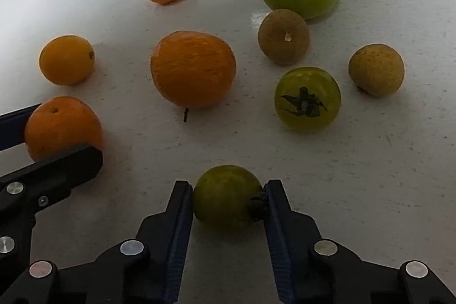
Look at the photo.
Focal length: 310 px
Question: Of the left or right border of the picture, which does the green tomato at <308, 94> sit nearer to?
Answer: Right.

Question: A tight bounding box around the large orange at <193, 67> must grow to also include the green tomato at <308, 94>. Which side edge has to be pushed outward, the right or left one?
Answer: Right.

